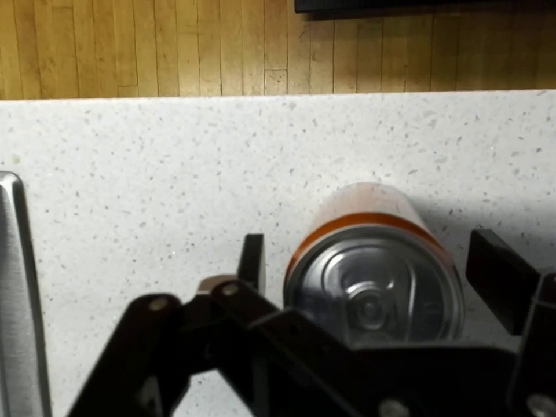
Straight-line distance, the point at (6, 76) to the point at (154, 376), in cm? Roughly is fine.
137 cm
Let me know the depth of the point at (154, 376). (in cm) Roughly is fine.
9 cm
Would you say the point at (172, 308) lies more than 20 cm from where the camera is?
no
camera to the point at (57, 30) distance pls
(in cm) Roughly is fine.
114 cm
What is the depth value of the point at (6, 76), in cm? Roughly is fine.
118 cm
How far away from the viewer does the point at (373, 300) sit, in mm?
128 mm
